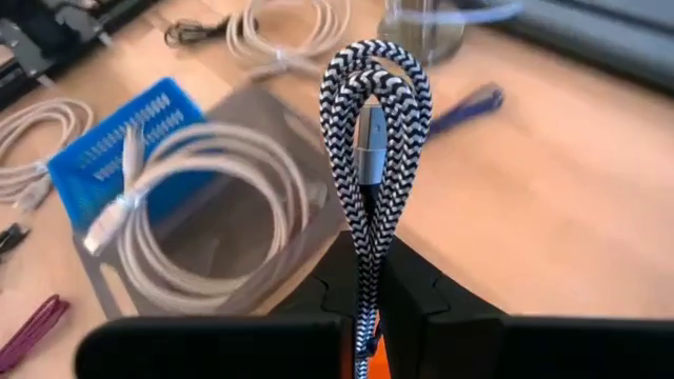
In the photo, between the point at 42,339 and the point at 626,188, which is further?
the point at 42,339

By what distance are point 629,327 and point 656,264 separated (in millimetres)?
299

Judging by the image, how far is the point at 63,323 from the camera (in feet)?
1.06

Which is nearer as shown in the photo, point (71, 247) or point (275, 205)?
point (275, 205)

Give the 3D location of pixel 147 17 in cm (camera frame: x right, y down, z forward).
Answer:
(-30.4, -27.6, 55.1)

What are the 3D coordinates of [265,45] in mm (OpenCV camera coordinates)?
(-88, -179, 431)

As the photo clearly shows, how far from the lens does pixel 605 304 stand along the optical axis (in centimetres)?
24.4

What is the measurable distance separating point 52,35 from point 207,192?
0.38m

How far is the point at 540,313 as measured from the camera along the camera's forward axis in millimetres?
250

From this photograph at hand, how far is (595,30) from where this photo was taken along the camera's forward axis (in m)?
0.34

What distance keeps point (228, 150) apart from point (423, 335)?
0.26 metres

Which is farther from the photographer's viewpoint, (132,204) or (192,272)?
(192,272)

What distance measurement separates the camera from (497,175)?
1.005 feet

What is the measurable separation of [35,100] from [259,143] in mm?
443

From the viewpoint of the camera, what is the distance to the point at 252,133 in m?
0.29

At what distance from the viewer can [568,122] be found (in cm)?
31.5

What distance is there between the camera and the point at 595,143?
0.987 ft
